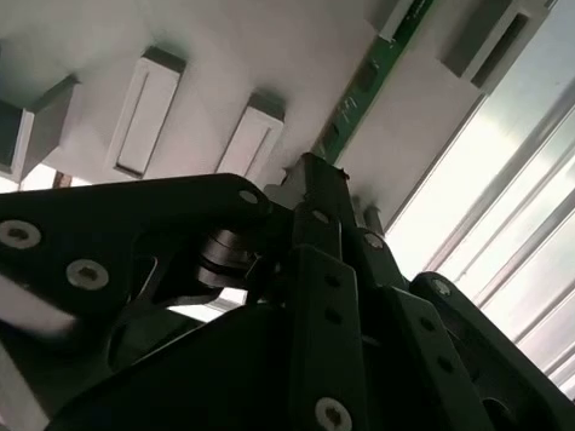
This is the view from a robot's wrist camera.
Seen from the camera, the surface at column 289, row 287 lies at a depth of 9.3 centimeters.
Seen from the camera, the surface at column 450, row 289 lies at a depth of 12.5 centimeters.
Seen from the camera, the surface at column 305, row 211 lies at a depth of 12.8 centimeters.
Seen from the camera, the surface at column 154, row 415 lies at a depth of 6.3 centimeters.
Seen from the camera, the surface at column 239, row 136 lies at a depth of 20.9 centimeters.
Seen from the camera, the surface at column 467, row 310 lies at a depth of 11.8 centimeters.
